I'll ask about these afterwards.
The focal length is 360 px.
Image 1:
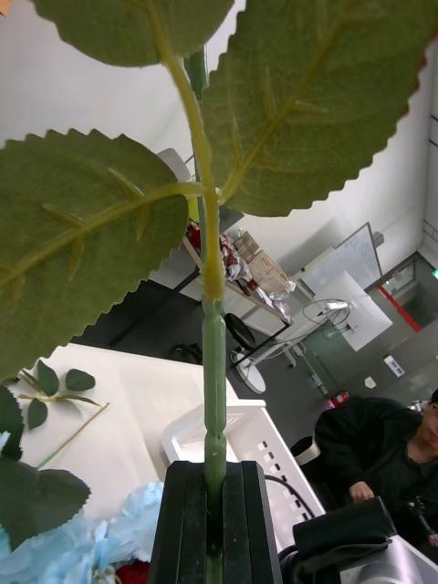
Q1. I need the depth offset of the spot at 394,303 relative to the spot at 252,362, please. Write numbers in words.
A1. two hundred twenty-nine centimetres

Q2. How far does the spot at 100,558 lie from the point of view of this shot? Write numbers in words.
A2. thirty-three centimetres

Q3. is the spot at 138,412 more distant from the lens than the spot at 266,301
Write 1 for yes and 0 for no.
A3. 0

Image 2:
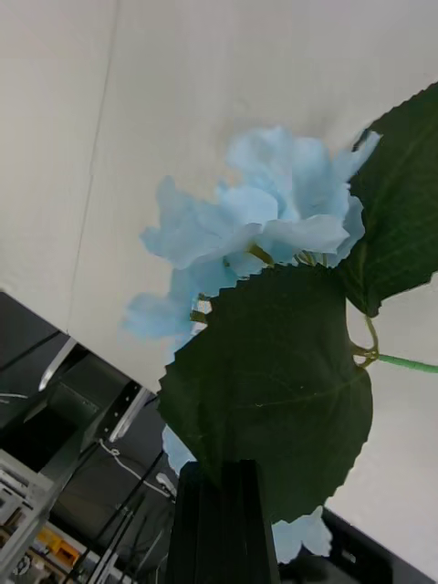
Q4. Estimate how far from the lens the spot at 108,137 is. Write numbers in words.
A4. twenty-four centimetres

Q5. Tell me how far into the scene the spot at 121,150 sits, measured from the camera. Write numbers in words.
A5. twenty-five centimetres

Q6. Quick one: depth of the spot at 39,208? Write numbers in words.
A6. thirty-two centimetres

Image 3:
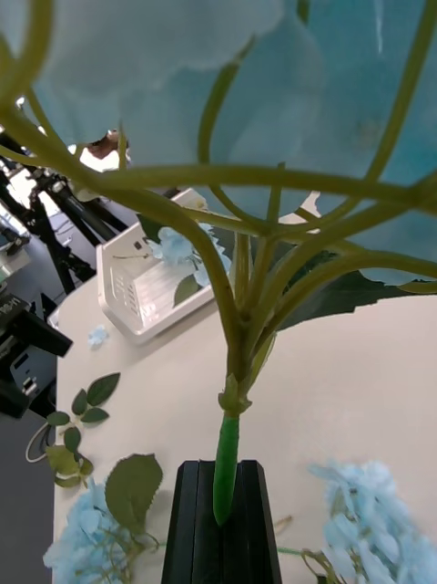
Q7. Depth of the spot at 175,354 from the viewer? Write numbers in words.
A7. sixty-five centimetres

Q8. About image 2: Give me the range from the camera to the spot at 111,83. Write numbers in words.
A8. twenty-two centimetres

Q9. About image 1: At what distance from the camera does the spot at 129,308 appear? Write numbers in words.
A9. two hundred fifty-one centimetres

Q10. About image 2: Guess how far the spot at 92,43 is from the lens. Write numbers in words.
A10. twenty-one centimetres

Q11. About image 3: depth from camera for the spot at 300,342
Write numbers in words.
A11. fifty-four centimetres

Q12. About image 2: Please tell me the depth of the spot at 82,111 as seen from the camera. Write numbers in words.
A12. twenty-four centimetres

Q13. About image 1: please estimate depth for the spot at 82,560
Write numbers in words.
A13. thirty-one centimetres

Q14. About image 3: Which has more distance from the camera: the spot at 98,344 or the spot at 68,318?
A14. the spot at 68,318

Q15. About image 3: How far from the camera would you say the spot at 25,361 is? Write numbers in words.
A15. two hundred thirteen centimetres

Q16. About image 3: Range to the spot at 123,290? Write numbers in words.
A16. seventy-eight centimetres

